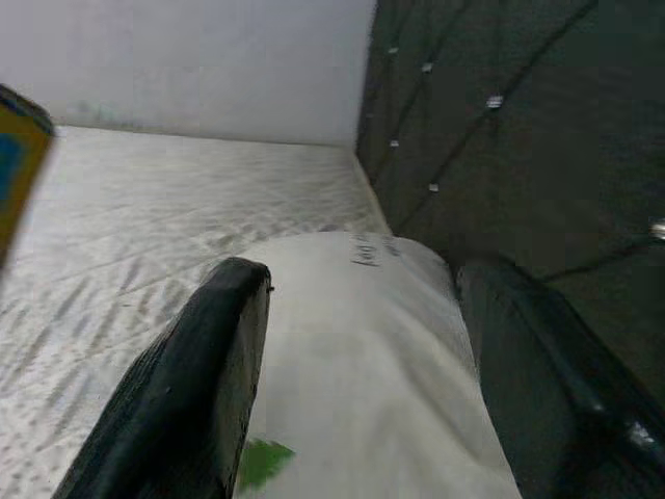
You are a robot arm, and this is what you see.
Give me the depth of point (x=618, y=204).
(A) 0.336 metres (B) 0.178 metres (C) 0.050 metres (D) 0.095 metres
A
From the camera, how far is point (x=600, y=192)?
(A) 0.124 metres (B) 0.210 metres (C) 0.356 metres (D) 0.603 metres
C
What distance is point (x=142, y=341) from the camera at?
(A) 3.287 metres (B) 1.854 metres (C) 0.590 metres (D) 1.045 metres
C
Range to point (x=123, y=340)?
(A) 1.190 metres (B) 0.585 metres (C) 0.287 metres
B
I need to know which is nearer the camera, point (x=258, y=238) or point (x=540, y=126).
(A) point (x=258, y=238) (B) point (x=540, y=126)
B
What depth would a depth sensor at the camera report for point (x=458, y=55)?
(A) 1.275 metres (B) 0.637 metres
B
